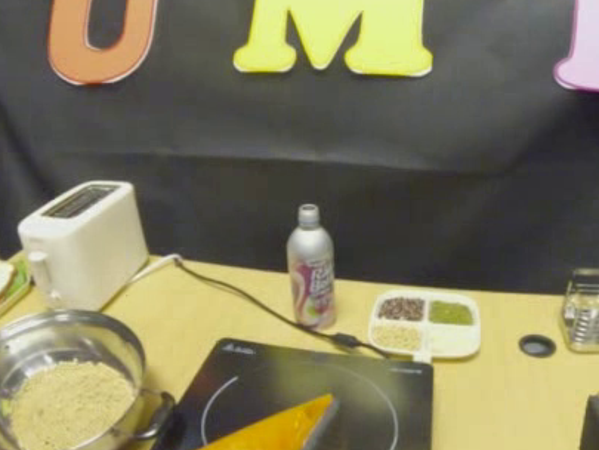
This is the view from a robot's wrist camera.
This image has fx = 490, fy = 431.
### How far does the camera sit from point 355,403? No need to be exact. Say it as you would aloud.
forty-six centimetres

### Now determine: point 388,268 or point 357,385, which is farther from the camera?
point 388,268

### Work out how far point 494,416 is from the camera's viewpoint. No need to be exact. Say it as you would aloud.
forty-six centimetres

### What's the range from the camera to point 269,274? No need to be exact. Say it as you would aloud.
eighty-five centimetres

### In this picture, how far from the camera is point 83,54? No need to be exact. Say it as you would aloud.
eighty-eight centimetres

### How far away from the viewer does point 373,304 sit? No need to be exact. Say it as you would aloud.
seventy-two centimetres

